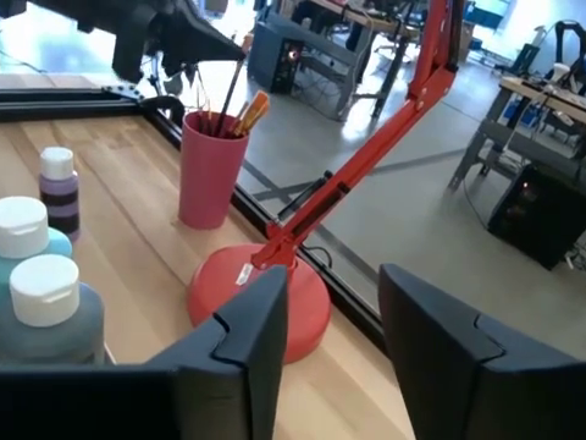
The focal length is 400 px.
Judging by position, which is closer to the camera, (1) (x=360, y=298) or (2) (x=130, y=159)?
(1) (x=360, y=298)

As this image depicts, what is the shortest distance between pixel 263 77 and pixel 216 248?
333.8cm

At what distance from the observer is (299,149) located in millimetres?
2806

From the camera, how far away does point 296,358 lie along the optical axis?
0.375m

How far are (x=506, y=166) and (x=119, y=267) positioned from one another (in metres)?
2.951

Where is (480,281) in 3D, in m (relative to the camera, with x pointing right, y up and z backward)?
(0.986, -0.324, -2.056)

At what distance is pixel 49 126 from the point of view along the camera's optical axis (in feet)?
1.956

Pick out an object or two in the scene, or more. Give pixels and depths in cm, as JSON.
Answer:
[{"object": "cup", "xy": [211, 174], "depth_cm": 45.1}]

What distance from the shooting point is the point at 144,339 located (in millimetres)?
358

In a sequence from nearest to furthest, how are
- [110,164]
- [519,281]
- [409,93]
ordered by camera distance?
[409,93] < [110,164] < [519,281]

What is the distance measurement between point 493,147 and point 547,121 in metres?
0.394

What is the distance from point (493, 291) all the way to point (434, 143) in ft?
6.345

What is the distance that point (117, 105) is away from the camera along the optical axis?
67.3 centimetres

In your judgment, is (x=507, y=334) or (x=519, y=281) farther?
(x=519, y=281)

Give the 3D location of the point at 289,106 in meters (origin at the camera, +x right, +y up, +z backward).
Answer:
(-0.024, 0.977, -3.432)

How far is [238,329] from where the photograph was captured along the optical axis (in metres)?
0.069

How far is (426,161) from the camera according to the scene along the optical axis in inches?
126.36

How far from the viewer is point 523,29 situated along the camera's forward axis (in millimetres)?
4250
